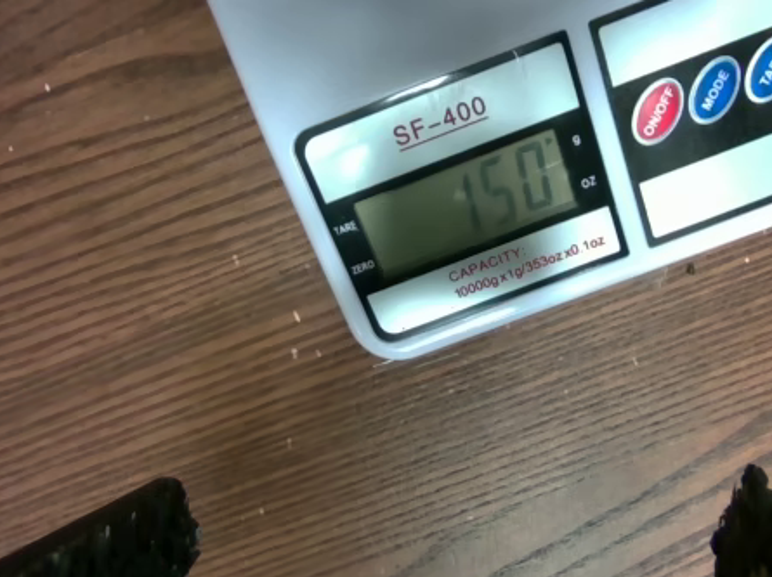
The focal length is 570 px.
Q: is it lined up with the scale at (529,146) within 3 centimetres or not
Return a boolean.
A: false
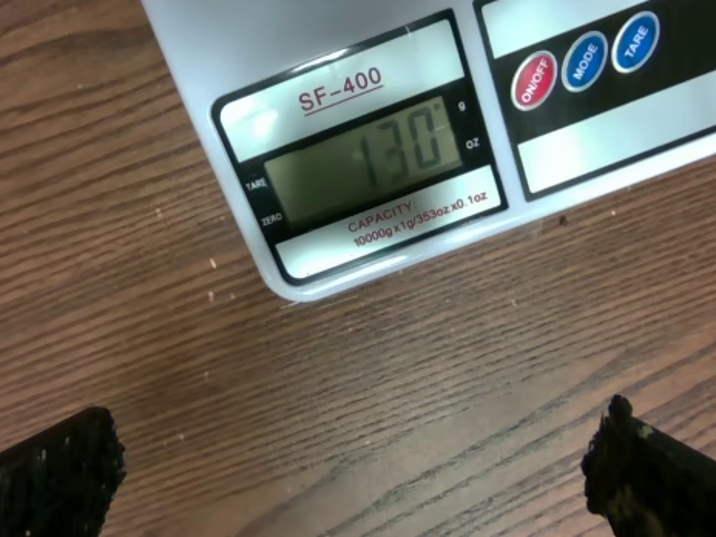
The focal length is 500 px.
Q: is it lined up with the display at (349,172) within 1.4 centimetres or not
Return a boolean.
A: false
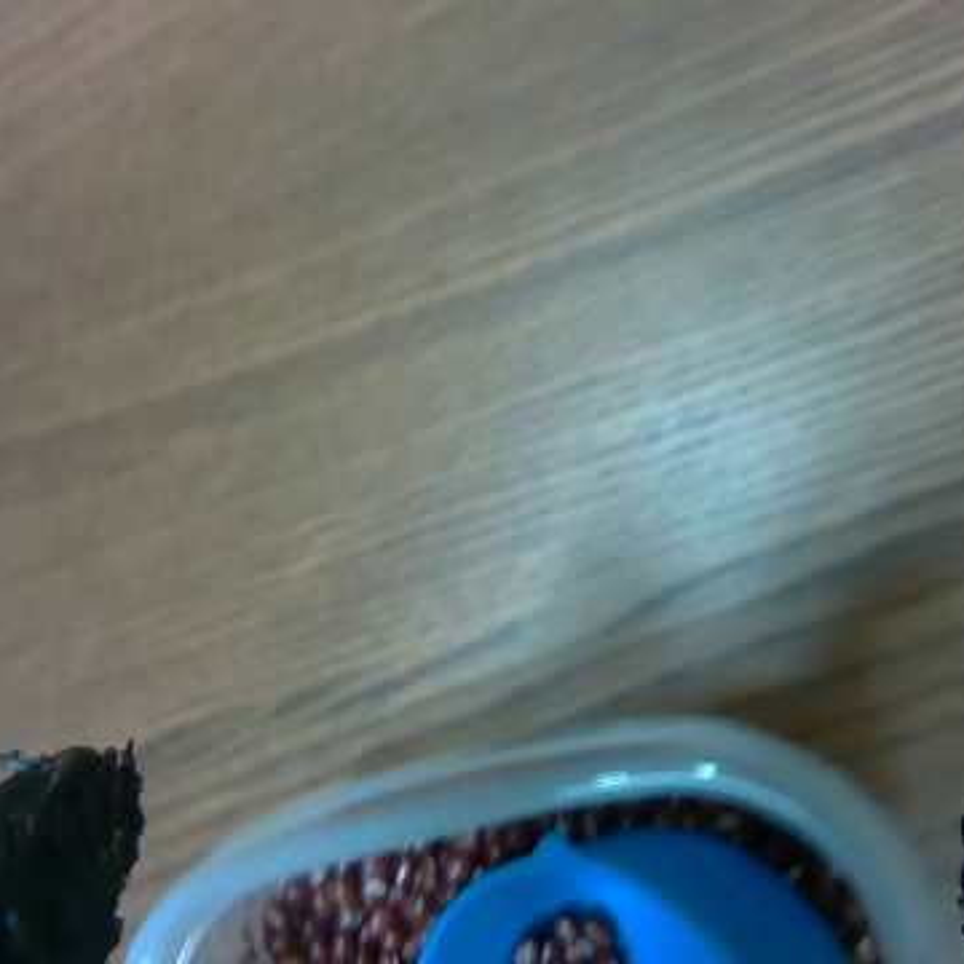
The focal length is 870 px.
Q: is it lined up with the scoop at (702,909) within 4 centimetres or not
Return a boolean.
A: false
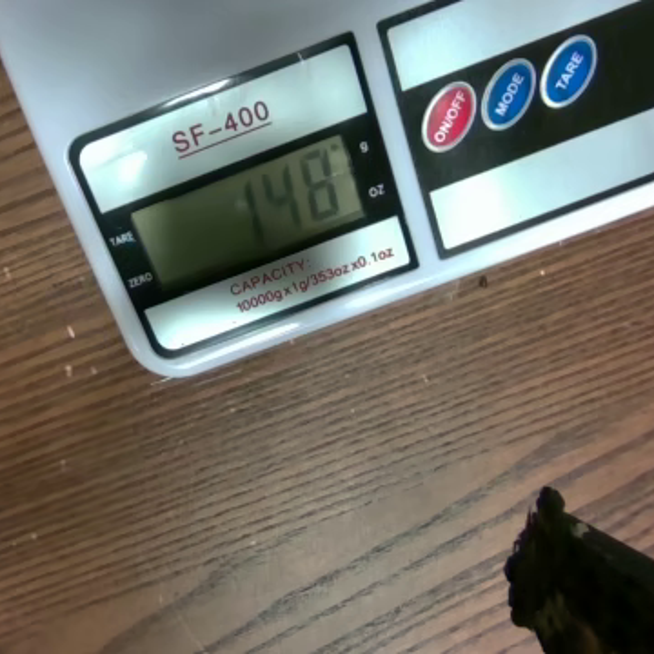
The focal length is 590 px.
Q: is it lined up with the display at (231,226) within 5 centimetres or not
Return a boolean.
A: true
